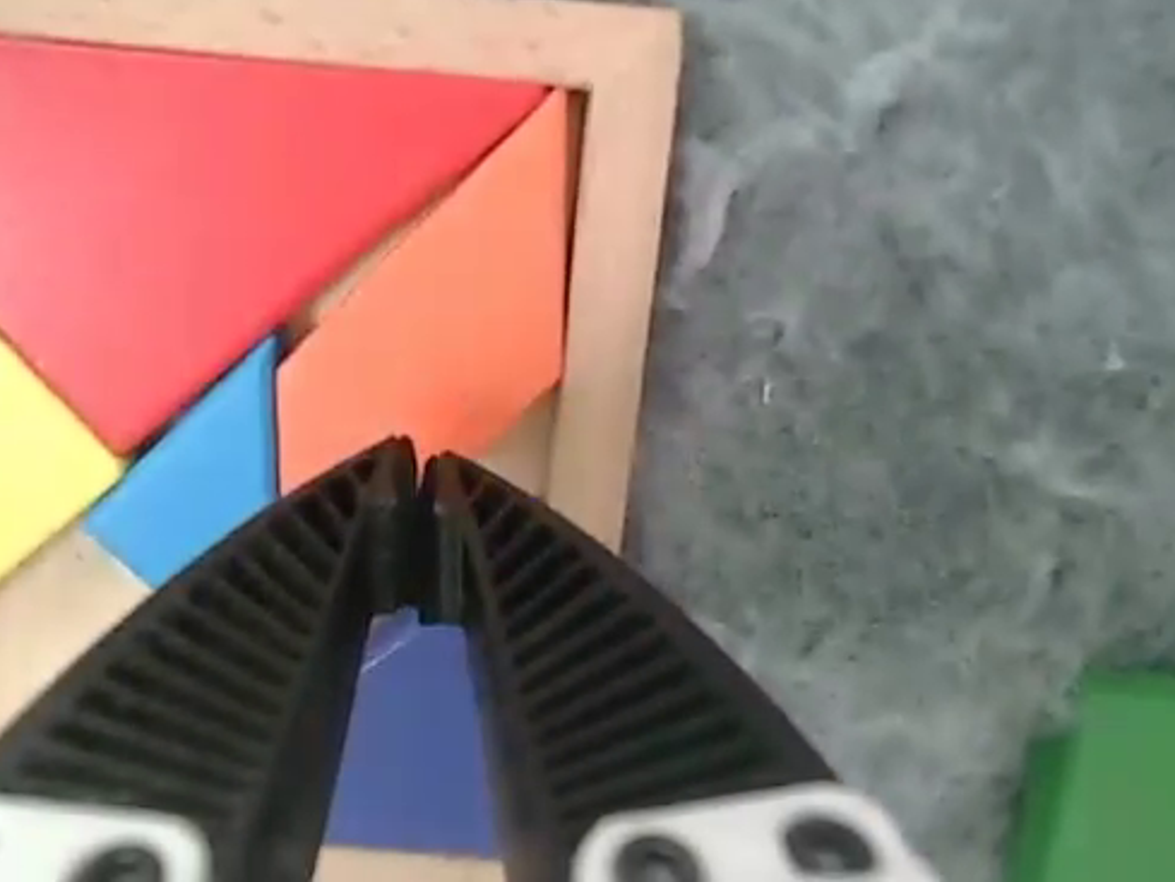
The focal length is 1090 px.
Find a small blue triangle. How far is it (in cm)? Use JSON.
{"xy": [203, 479], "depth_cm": 14.4}
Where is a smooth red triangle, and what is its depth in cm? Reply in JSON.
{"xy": [138, 207], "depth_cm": 13.8}
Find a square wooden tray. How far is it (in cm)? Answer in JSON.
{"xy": [613, 54], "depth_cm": 13.5}
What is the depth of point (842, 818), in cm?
7.6
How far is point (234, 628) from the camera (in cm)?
9.6
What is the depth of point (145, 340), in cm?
14.1
